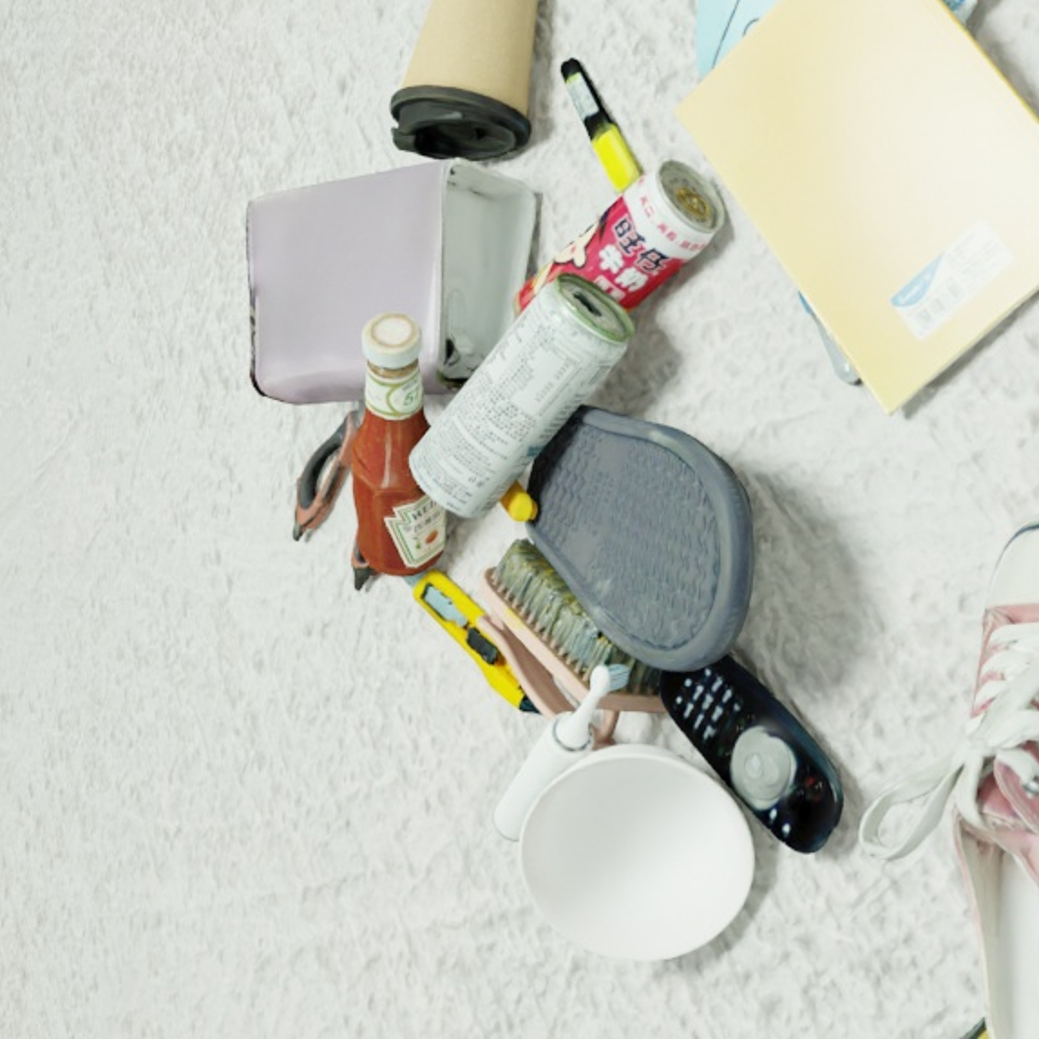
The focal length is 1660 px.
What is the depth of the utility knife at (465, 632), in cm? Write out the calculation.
Edge pixels: (417, 577), (533, 711)
Physical size across the view ≈ 11.1 cm
Size in the image = √((533 − 417)² + (711 − 577)²) = 177 px
Distance = focal length × physical size / size in the image = 1660 × 11.1 / 177 = 104.1 cm
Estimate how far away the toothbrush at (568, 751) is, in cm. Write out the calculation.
Edge pixels: (625, 665), (496, 830)
Physical size across the view ≈ 11.2 cm
Size in the image = √((625 − 496)² + (830 − 665)²) = 209 px
Distance = focal length × physical size / size in the image = 1660 × 11.2 / 209 = 89.0 cm
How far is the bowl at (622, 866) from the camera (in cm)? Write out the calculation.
Edge pixels: (520, 853), (755, 853)
Physical size across the view ≈ 12.2 cm
Size in the image = 755 − 520 = 235 px
Distance = focal length × physical size / size in the image = 1660 × 12.2 / 235 = 86.2 cm
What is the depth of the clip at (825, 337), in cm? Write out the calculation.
Edge pixels: (800, 297), (860, 385)
Physical size across the view ≈ 5.4 cm
Size in the image = √((860 − 800)² + (385 − 297)²) = 107 px
Distance = focal length × physical size / size in the image = 1660 × 5.4 / 107 = 83.8 cm
